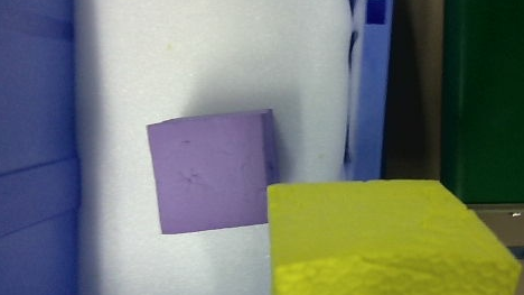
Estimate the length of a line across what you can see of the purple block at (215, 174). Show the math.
Actual size ≈ 6.2 cm
Endpoints: (209, 116), (222, 228)
Size in pixels = √((222 − 209)² + (228 − 116)²) = 113 px
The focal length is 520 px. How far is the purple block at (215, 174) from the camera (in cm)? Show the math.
Depth = focal length × actual size ÷ size in pixels = 520 × 6.2 ÷ 113 = 28.5 cm
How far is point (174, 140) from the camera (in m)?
0.28
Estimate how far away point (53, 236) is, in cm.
31.6
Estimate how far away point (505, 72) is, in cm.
28.8
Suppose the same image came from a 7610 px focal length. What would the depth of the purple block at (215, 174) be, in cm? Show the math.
Depth = focal length × actual size ÷ size in pixels = 7610 × 6.2 ÷ 113 = 417.5 cm
